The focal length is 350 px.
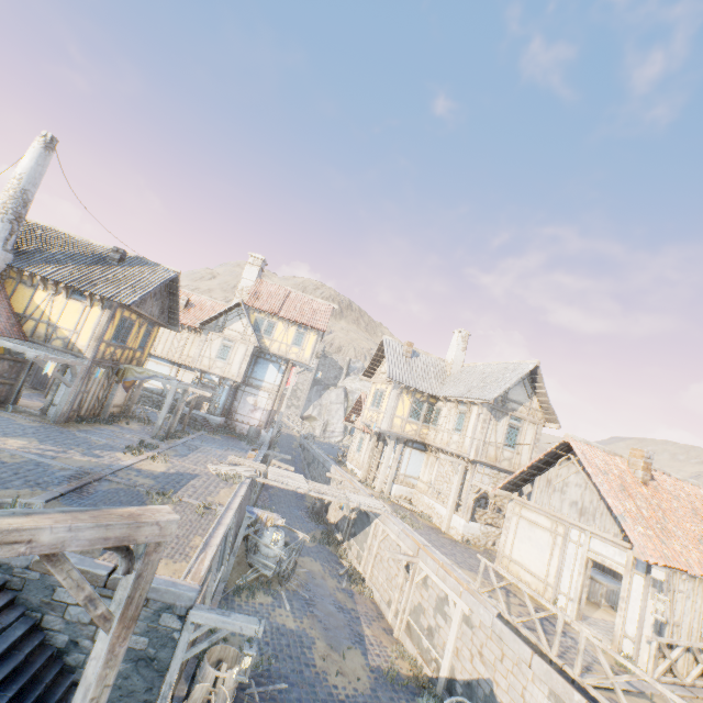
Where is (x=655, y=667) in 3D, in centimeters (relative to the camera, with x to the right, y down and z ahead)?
(838, 871, 970)

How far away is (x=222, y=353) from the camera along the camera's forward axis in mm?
27141

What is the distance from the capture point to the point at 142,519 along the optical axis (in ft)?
9.22

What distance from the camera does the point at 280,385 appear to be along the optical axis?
95.0 ft

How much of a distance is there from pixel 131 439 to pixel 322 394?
50290mm

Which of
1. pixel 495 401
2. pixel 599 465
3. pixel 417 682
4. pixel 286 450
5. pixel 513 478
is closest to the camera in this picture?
pixel 417 682

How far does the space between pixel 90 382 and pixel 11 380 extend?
2.75 m

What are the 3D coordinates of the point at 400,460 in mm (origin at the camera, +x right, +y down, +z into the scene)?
(3118, 6972, 22422)

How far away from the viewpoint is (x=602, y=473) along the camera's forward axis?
1209cm

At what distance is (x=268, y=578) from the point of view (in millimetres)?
13898

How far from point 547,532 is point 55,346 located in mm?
22181

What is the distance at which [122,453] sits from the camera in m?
14.2

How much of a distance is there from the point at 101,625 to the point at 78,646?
6.05 m

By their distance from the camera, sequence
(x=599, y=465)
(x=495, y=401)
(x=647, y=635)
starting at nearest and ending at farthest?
(x=647, y=635) → (x=599, y=465) → (x=495, y=401)

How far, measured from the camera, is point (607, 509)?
11742 mm

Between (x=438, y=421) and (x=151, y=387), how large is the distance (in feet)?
73.3

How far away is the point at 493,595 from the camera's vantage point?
38.8 ft

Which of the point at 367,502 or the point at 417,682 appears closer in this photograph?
the point at 417,682

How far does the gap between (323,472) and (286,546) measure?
12677 mm

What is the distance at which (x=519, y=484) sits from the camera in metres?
15.1

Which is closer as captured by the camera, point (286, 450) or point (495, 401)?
point (495, 401)

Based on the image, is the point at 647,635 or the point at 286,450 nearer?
the point at 647,635

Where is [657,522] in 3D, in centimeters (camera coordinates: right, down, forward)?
(993, 555, 1141)
